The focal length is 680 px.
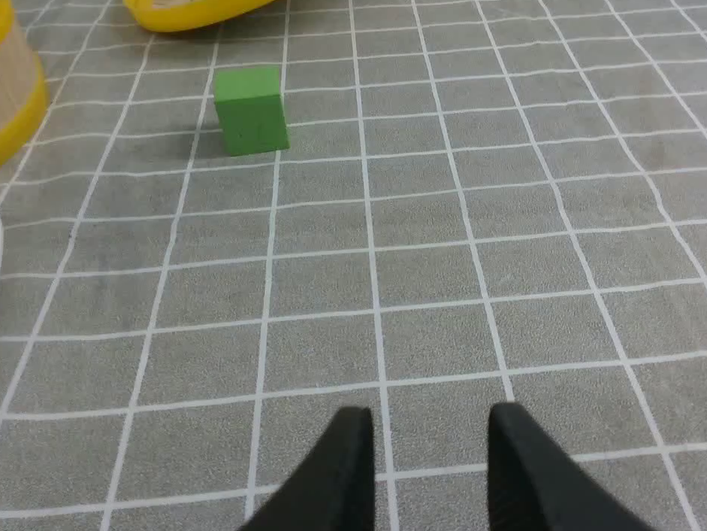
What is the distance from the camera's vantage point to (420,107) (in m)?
0.381

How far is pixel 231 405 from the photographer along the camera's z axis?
0.799 ft

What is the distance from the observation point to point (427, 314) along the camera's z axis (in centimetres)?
26.8

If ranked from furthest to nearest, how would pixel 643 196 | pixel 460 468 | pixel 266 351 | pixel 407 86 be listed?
pixel 407 86, pixel 643 196, pixel 266 351, pixel 460 468

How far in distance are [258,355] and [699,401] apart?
158 millimetres

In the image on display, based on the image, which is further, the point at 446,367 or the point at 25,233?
the point at 25,233

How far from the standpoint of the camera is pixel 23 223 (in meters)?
0.329

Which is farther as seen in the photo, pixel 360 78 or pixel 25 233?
pixel 360 78

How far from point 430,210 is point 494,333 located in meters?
0.079

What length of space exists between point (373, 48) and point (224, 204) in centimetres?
16.9

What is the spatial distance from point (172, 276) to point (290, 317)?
5.9 cm

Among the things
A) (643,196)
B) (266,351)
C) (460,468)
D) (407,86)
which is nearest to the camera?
(460,468)

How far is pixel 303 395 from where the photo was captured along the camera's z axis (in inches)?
9.59

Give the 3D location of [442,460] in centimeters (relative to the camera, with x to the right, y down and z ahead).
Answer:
(2.9, 6.4, 22.1)

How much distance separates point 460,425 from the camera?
0.229 metres

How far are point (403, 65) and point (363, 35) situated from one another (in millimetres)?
49

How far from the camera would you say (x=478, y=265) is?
286 millimetres

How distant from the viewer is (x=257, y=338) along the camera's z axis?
26.5cm

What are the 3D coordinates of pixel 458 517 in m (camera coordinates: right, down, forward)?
(0.032, 0.077, 0.206)

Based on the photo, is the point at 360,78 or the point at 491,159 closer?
the point at 491,159

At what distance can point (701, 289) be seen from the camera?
26.6 cm

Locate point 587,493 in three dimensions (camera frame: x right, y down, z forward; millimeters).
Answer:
(28, 28, 81)

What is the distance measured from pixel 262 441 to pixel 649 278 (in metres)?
0.166
